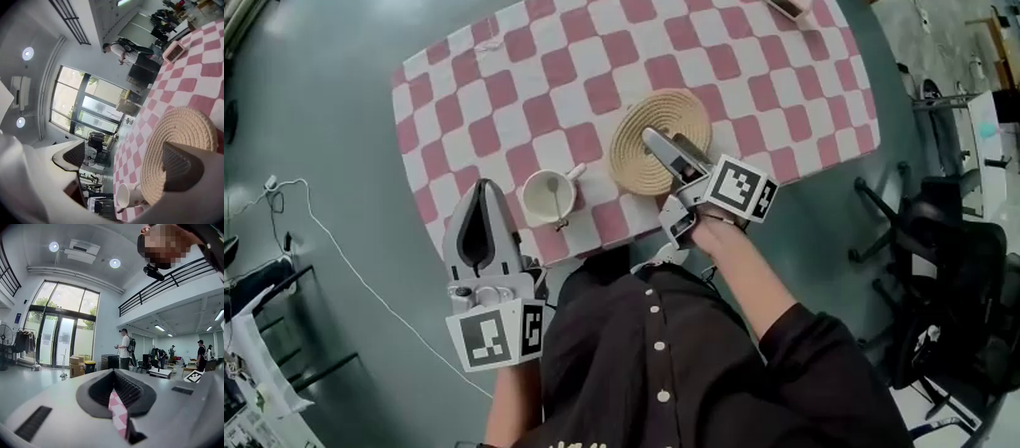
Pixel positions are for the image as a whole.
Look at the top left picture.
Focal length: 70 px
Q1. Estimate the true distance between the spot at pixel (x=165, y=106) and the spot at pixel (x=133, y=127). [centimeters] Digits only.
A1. 29.3

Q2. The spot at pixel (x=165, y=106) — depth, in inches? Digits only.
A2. 9.4

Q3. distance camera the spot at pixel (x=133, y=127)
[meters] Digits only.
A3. 0.482

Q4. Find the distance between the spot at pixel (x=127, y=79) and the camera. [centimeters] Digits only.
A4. 226.3

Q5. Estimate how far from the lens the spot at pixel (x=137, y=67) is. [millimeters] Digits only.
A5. 1849

